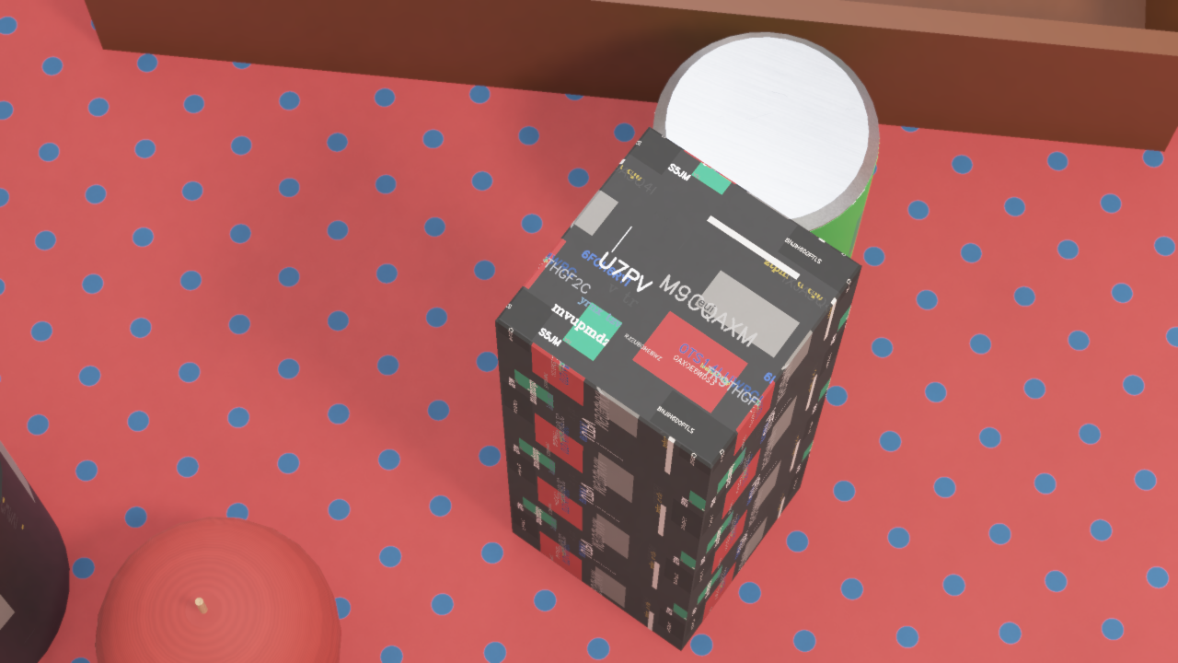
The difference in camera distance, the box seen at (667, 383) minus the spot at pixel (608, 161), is -0.251 m.
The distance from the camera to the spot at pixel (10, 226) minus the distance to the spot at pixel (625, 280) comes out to 0.229 m.
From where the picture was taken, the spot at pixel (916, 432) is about 0.896 m away.
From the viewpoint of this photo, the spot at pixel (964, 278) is 0.918 m away.
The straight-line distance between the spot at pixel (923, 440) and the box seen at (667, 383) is 0.235 m.
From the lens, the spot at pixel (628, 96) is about 0.940 m away.
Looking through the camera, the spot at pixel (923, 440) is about 0.895 m away.
